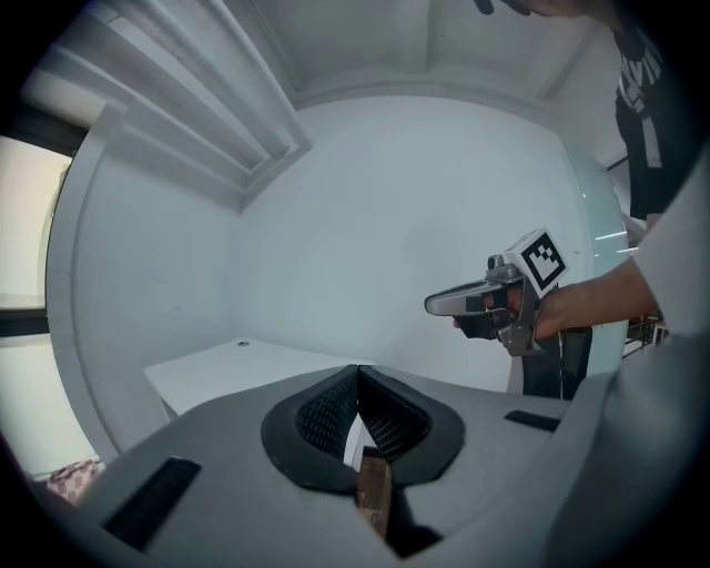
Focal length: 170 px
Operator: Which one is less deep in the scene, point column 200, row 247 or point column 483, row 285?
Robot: Point column 483, row 285
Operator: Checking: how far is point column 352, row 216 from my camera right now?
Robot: 0.840 m
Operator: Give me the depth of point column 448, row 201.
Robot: 0.739 m
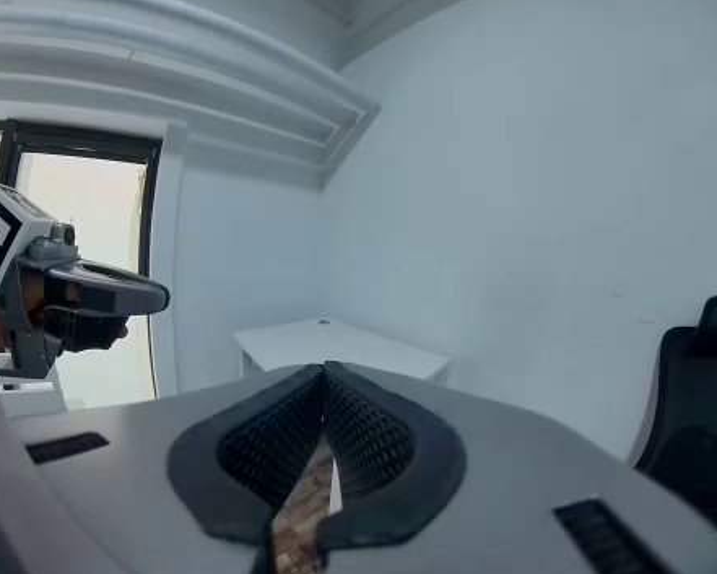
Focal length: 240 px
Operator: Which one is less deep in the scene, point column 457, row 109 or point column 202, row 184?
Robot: Point column 457, row 109
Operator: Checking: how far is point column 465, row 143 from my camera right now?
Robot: 0.901 m
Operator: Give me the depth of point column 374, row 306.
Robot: 1.342 m
